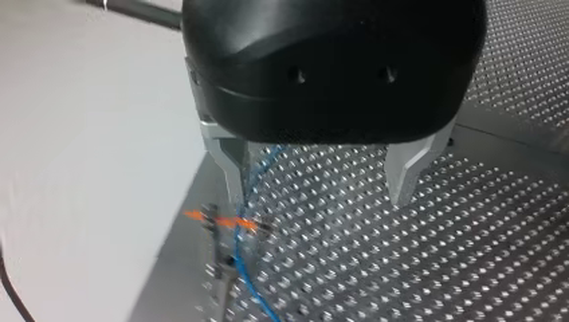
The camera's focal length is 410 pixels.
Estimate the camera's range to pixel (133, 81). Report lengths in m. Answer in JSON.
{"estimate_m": 0.527}

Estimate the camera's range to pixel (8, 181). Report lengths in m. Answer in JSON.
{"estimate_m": 0.389}

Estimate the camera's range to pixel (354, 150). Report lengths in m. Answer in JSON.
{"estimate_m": 0.490}

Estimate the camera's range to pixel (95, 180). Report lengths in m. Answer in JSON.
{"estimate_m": 0.408}

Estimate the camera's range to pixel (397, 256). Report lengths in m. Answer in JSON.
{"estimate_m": 0.404}

